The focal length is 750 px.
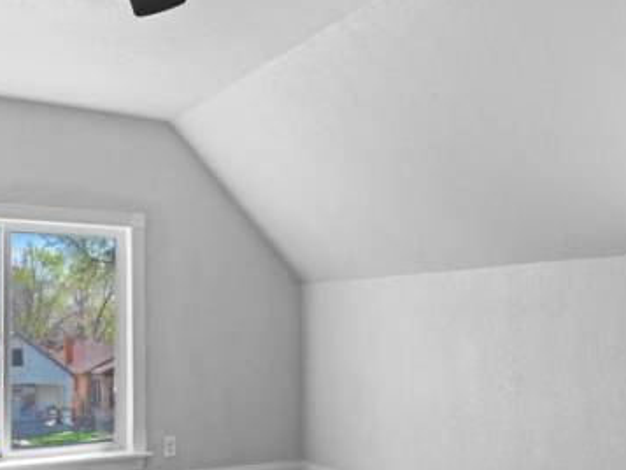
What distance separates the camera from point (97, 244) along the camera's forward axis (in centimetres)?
468

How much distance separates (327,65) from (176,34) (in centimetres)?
71

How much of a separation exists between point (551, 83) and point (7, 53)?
8.07ft

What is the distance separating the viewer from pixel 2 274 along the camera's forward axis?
4269mm

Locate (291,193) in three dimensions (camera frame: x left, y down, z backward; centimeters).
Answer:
(14, -24, -463)

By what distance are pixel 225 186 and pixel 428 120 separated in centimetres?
192

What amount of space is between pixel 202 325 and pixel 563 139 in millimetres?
2629

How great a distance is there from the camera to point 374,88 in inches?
139

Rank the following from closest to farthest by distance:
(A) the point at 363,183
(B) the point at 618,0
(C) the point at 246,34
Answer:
(B) the point at 618,0
(C) the point at 246,34
(A) the point at 363,183

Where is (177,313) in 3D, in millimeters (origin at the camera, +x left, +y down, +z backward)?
(889, 511, -4812)

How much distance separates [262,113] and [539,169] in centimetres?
156

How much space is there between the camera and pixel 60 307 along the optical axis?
4.49 metres

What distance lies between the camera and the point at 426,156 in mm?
3711

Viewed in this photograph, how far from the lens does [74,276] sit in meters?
4.56

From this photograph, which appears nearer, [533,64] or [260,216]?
[533,64]

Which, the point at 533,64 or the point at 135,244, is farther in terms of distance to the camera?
the point at 135,244

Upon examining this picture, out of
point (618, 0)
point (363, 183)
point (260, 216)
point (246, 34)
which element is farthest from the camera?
point (260, 216)

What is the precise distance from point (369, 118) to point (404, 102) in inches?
10.7

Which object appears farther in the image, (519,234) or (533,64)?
(519,234)

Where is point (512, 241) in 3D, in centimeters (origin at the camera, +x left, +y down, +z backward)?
(-96, 4, -382)

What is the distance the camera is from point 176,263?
15.9 ft

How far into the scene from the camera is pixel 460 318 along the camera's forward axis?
4.24m

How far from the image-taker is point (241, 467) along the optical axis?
4913 mm
